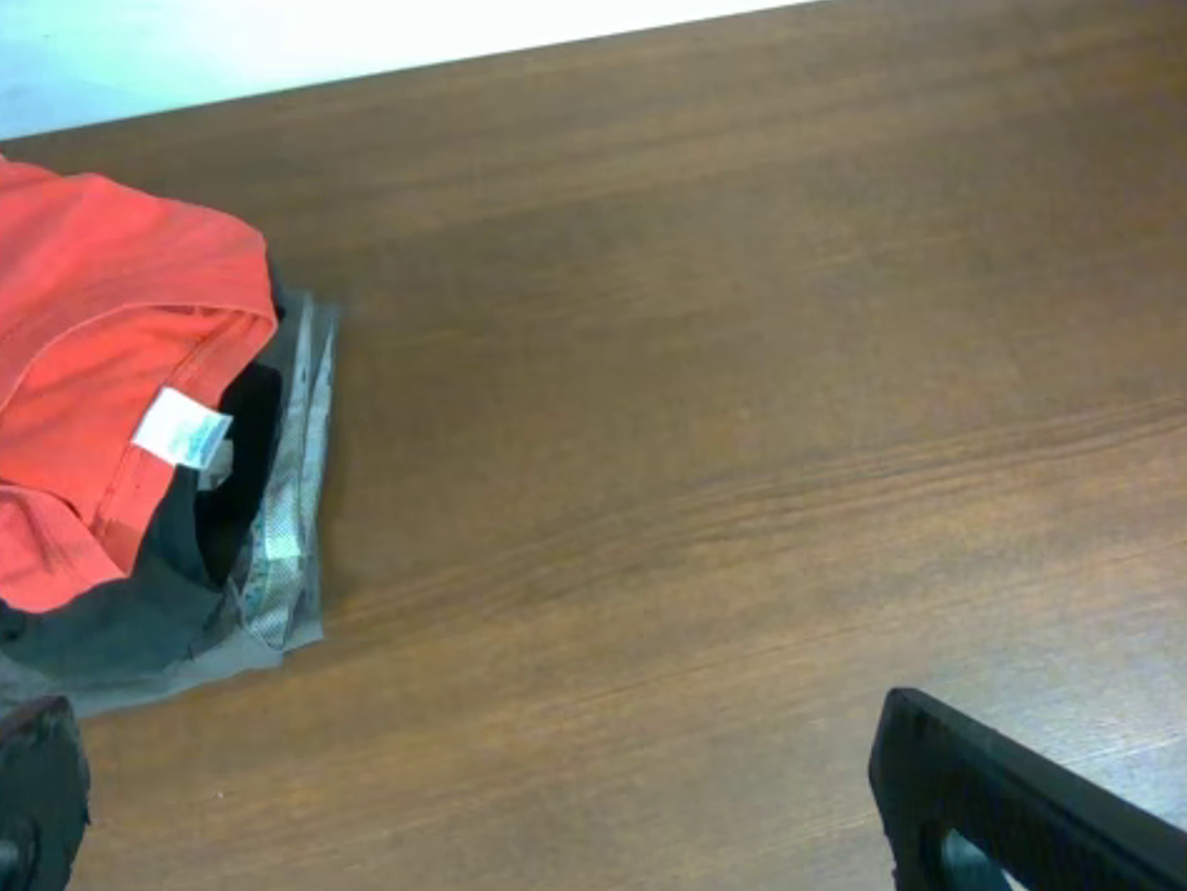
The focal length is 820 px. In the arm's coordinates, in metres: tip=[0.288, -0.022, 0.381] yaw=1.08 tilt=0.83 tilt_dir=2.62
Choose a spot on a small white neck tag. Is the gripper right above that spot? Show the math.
Small white neck tag: pixel (179, 434)
Going straight down, the gripper lands at: (456, 757)
Offset right in the picture ≈ -0.138 m
Offset up in the picture ≈ 0.144 m
Picture right, in the arm's axes = (cos(yaw), sin(yaw)) = (cos(1.08), sin(1.08)) = (0.471, 0.882)
Picture up, in the arm's axes = (-sin(yaw), cos(yaw)) = (-0.882, 0.471)
Move = offset right * picture right + offset up * picture up = -0.138 * (0.471, 0.882) + 0.144 * (-0.882, 0.471) = (-0.192, -0.054) m
New position = tip + move = (0.288, -0.022) + (-0.192, -0.054) = (0.096, -0.076) m
Distance to move = sqrt((-0.192)^2 + (-0.054)^2) = 0.199 m
Lined up (within 0.02 m)? 0.199 >= 0.02, so no
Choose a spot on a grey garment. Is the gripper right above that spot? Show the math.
Grey garment: pixel (61, 654)
Going straight down, the gripper lands at: (456, 757)
Offset right in the picture ≈ -0.190 m
Offset up in the picture ≈ 0.043 m
Picture right, in the arm's axes = (cos(yaw), sin(yaw)) = (cos(1.08), sin(1.08)) = (0.471, 0.882)
Picture up, in the arm's axes = (-sin(yaw), cos(yaw)) = (-0.882, 0.471)
Move = offset right * picture right + offset up * picture up = -0.190 * (0.471, 0.882) + 0.043 * (-0.882, 0.471) = (-0.127, -0.147) m
New position = tip + move = (0.288, -0.022) + (-0.127, -0.147) = (0.161, -0.169) m
Distance to move = sqrt((-0.127)^2 + (-0.147)^2) = 0.194 m
Lined up (within 0.02 m)? 0.194 >= 0.02, so no
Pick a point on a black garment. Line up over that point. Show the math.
Black garment: pixel (211, 509)
Going straight down, the gripper lands at: (456, 757)
Offset right in the picture ≈ -0.141 m
Offset up in the picture ≈ 0.129 m
Picture right, in the arm's axes = (cos(yaw), sin(yaw)) = (cos(1.08), sin(1.08)) = (0.471, 0.882)
Picture up, in the arm's axes = (-sin(yaw), cos(yaw)) = (-0.882, 0.471)
Move = offset right * picture right + offset up * picture up = -0.141 * (0.471, 0.882) + 0.129 * (-0.882, 0.471) = (-0.180, -0.064) m
New position = tip + move = (0.288, -0.022) + (-0.180, -0.064) = (0.108, -0.086) m
Distance to move = sqrt((-0.180)^2 + (-0.064)^2) = 0.191 m
Lined up before moving (within 0.02 m)? 0.191 >= 0.02, so no
